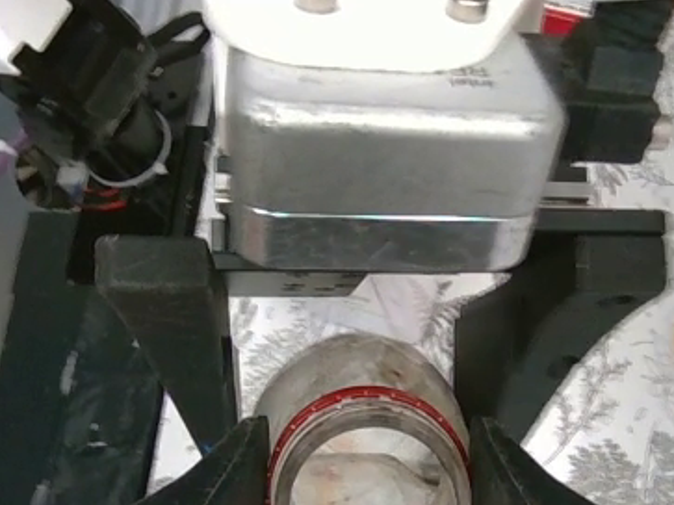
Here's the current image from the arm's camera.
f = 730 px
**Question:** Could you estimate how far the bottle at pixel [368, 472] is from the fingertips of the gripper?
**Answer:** The straight-line distance between the gripper tips and the bottle at pixel [368, 472] is 1.2 cm.

